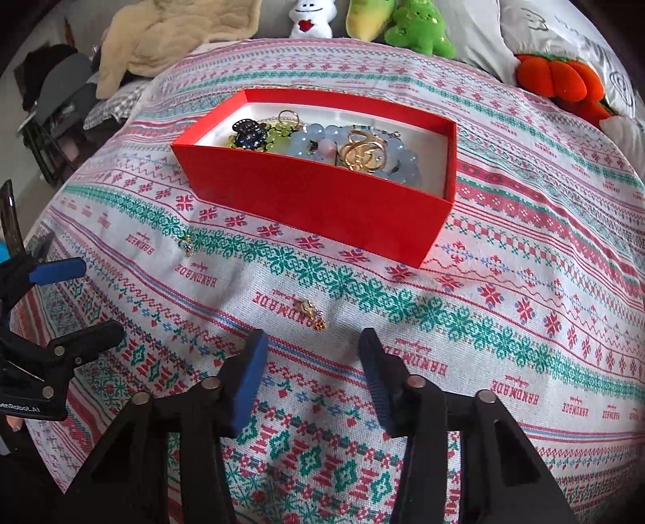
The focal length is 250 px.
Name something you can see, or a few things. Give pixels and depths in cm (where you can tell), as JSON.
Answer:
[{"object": "plush toys", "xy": [415, 28]}, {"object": "gold pendant", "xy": [363, 153], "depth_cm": 13.3}, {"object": "red box", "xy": [322, 201], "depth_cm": 13.2}, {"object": "patterned bedspread", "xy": [503, 250], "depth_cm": 14.2}]

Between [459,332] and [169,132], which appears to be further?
[169,132]

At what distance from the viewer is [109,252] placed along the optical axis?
0.520 feet

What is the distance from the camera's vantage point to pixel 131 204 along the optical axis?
17.6 cm

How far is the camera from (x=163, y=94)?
40.5cm

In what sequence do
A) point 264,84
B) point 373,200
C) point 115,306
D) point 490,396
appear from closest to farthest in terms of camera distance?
point 490,396 < point 373,200 < point 115,306 < point 264,84

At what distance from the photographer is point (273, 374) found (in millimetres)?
117

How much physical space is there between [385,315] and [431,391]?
0.194ft

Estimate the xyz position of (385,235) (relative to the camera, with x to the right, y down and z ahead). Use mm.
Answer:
(39, -20, 132)

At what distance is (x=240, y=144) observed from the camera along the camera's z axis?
0.15 metres

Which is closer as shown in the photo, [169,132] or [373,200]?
[373,200]

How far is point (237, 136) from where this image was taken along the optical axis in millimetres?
146

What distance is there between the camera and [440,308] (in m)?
0.12

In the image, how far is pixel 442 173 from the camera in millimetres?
126

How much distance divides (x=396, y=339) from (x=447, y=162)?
10.8 centimetres

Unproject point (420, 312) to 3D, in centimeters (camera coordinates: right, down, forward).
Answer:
(5.6, 2.2, 12.3)

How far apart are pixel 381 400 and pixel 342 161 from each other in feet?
0.41

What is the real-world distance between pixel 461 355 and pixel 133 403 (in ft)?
0.49
